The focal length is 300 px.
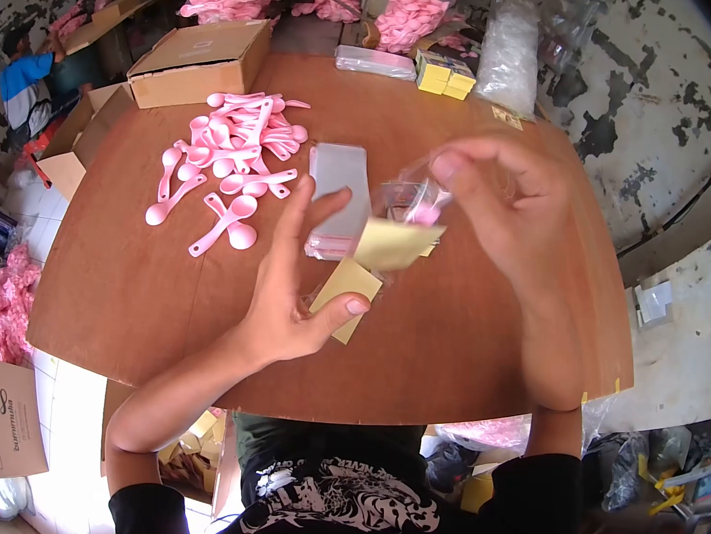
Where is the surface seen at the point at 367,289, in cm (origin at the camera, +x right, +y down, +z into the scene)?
(1.5, 2.7, 36.2)

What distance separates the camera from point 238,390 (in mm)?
295

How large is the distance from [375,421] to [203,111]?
1.977 feet

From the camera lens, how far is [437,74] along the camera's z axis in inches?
22.35

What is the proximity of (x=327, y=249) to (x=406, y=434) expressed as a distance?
398 millimetres

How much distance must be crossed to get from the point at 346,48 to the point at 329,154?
440 mm

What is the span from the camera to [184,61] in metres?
0.389

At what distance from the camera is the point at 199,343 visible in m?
0.307

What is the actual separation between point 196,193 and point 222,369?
0.934 ft

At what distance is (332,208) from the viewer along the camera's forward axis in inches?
8.86

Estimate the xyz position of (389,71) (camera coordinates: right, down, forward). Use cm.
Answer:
(8.9, -47.0, 59.4)

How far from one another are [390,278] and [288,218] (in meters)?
0.224

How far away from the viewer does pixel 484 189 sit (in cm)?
14.6

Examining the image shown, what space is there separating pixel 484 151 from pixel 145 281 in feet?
1.318

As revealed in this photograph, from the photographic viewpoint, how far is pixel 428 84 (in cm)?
60.0

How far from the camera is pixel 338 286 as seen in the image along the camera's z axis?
1.153 feet

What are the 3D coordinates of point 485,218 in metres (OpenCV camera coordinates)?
(0.072, -0.027, 0.150)

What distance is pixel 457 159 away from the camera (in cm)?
14.7
